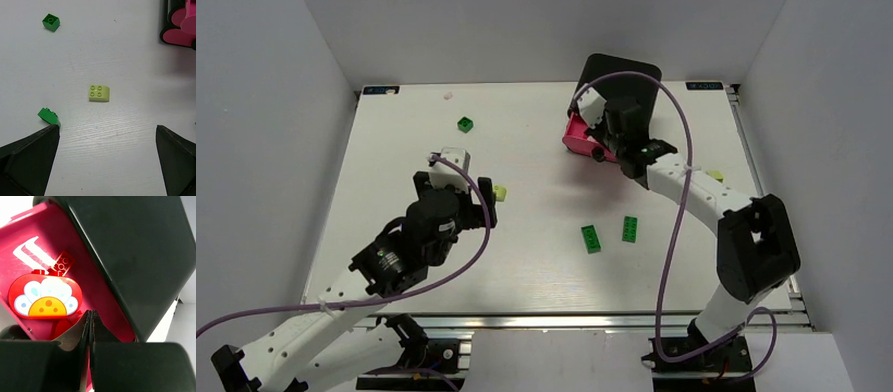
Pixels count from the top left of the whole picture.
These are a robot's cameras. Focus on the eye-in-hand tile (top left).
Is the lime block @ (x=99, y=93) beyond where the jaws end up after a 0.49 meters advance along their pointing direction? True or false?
False

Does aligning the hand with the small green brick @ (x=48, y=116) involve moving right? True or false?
False

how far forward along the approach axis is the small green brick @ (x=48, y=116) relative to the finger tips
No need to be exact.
The gripper's remaining advance to be level with the small green brick @ (x=48, y=116) is 0.13 meters.

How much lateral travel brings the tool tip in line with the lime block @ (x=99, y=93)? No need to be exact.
Laterally, the lime block @ (x=99, y=93) lies away from the gripper tips by 0.03 meters to the left.

